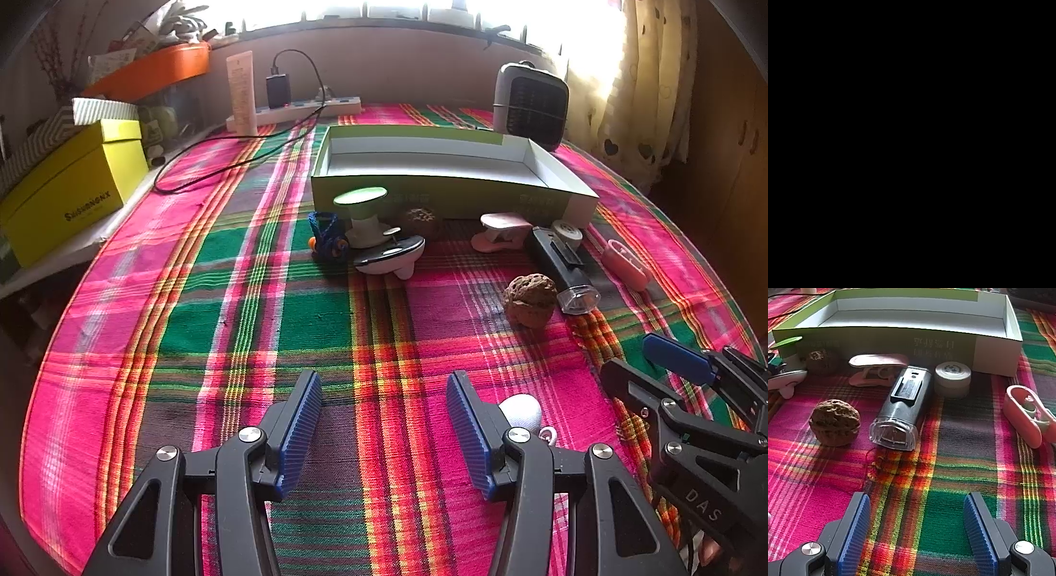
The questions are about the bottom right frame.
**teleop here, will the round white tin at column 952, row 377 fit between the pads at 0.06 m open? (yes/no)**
Yes

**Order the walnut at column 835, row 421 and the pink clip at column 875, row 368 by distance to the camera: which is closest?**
walnut

